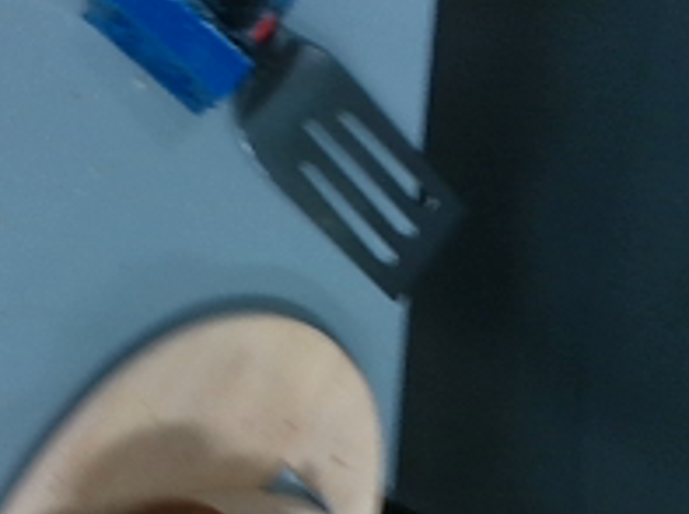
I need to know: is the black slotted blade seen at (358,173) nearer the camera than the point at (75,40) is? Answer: no
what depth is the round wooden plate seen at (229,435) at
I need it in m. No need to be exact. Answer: 0.32 m
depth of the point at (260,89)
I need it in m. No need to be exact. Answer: 0.32 m
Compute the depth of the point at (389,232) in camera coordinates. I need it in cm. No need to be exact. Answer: 36 cm
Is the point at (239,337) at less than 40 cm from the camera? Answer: yes
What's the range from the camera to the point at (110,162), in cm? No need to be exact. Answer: 30 cm
